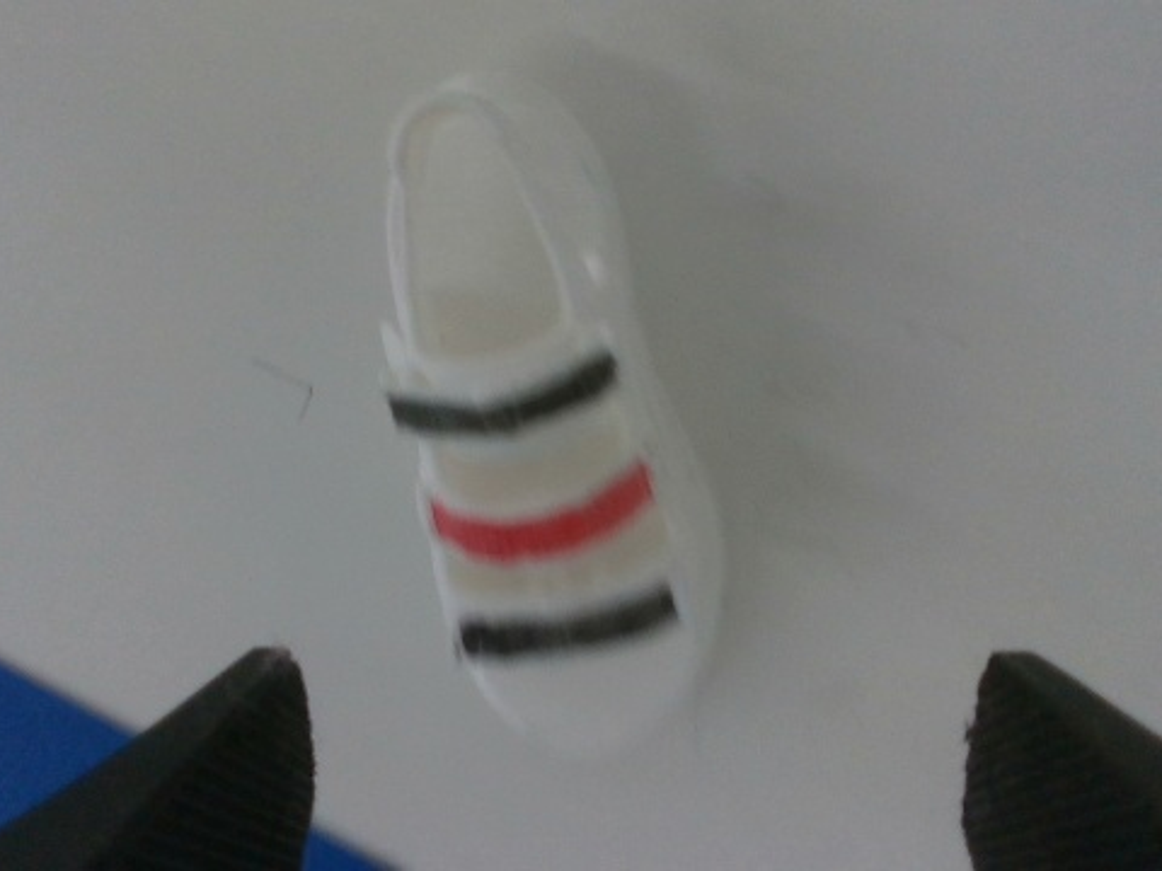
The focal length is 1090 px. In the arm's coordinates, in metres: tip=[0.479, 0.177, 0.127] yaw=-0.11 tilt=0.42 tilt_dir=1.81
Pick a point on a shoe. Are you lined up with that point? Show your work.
Shoe: pixel (572, 528)
Where the gripper would land: (692, 609)
Error right in the picture ~ -0.021 m
Error up in the picture ~ 0.017 m
Picture right, in the arm's axes = (cos(yaw), sin(yaw)) = (cos(-0.11), sin(-0.11)) = (0.994, -0.110)
Picture up, in the arm's axes = (-sin(yaw), cos(yaw)) = (0.110, 0.994)
Move = error right * picture right + error up * picture up = -0.021 * (0.994, -0.110) + 0.017 * (0.110, 0.994) = (-0.019, 0.019) m
Goal = tip + move = (0.479, 0.177) + (-0.019, 0.019) = (0.460, 0.196) m
Length of the move = sqrt((-0.019)**2 + 0.019**2) = 0.027 m
Lined up (within 0.02 m)? 0.027 >= 0.02, so no
